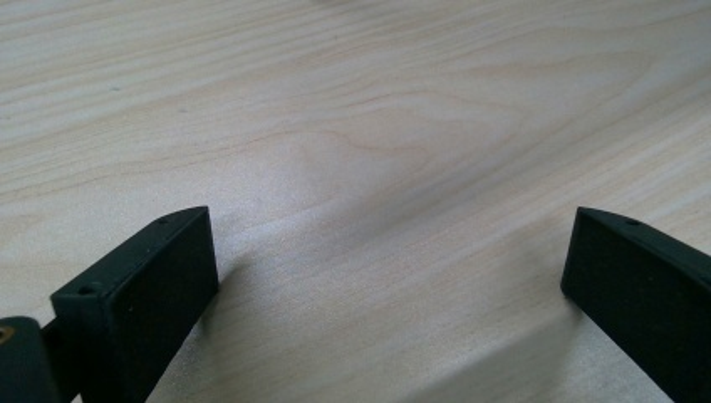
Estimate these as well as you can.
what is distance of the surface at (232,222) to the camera Approx. 13.2 centimeters
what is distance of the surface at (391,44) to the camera Approx. 17.7 centimeters
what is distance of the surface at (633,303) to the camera Approx. 7.6 centimeters
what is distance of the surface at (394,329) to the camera Approx. 11.5 centimeters
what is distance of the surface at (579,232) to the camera Approx. 9.0 centimeters
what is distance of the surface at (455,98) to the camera Approx. 16.2 centimeters
